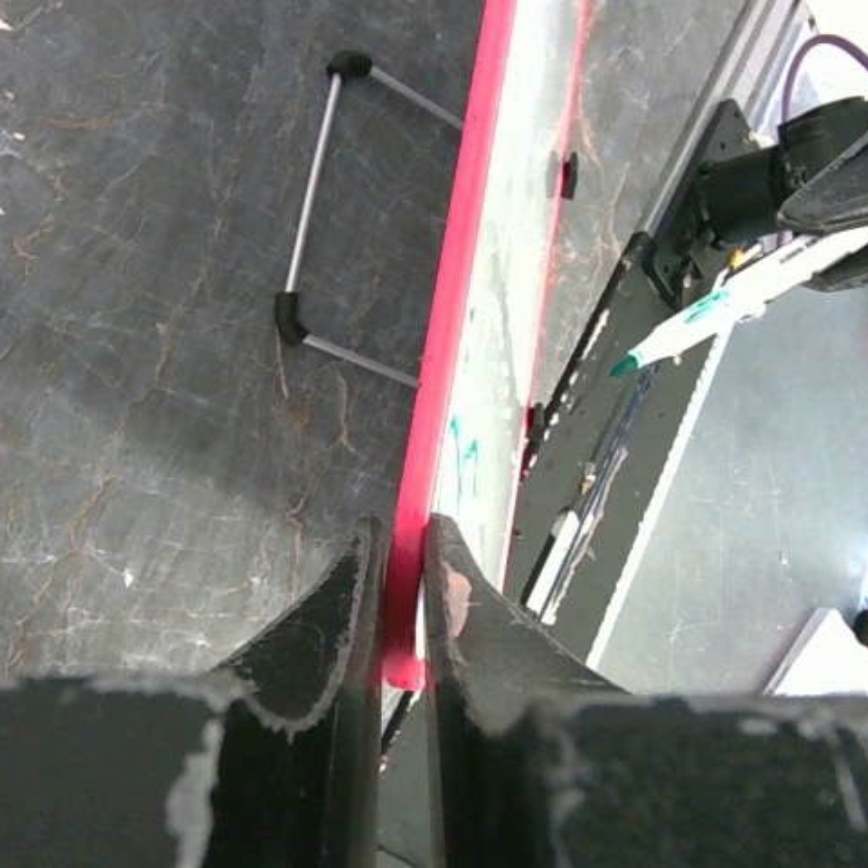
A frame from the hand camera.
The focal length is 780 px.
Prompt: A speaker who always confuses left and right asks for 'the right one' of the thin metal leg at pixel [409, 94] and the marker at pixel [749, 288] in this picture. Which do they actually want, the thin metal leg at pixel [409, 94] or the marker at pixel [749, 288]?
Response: the thin metal leg

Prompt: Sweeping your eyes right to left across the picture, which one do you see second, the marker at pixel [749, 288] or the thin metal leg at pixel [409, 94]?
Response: the thin metal leg

